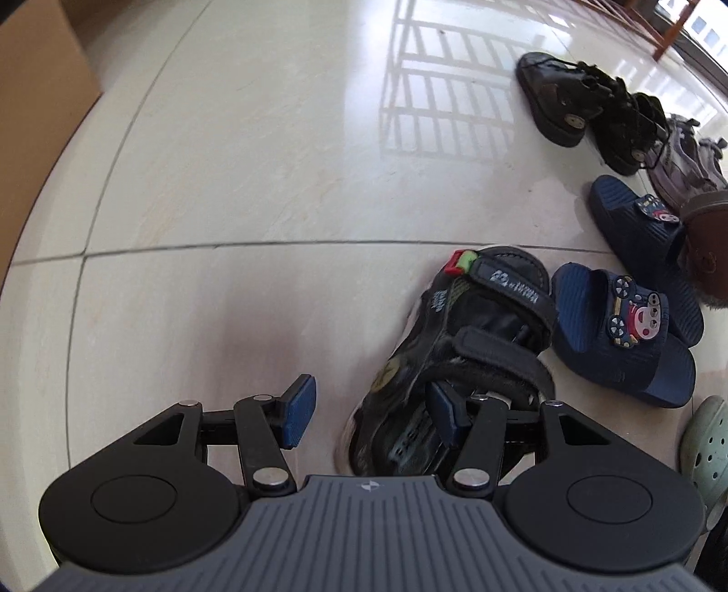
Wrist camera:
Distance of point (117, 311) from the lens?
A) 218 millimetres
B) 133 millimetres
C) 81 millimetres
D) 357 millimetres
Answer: A)
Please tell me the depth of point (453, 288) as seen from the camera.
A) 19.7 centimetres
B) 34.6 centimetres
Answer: A)
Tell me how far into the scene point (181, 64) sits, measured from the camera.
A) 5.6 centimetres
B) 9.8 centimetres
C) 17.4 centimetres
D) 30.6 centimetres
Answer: D)
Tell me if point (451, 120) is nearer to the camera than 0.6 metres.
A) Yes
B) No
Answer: A)
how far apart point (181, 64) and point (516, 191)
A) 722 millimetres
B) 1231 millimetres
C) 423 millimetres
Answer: C)
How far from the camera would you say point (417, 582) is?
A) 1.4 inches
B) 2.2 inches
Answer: A)
